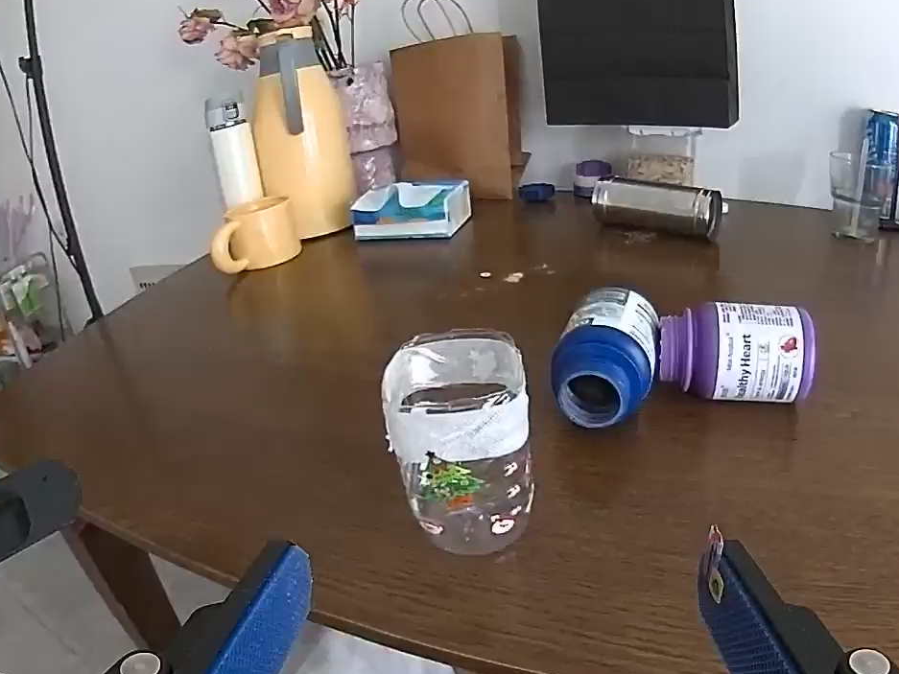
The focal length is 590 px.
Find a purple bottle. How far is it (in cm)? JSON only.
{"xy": [723, 350], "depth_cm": 36.2}
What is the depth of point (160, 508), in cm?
34.6
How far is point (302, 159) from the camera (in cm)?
76.9
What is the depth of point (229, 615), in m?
0.081
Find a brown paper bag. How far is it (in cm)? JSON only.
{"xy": [452, 85], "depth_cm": 87.4}
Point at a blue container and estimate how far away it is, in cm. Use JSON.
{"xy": [606, 350], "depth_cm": 35.4}
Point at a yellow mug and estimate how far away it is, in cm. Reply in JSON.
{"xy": [260, 237], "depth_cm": 71.3}
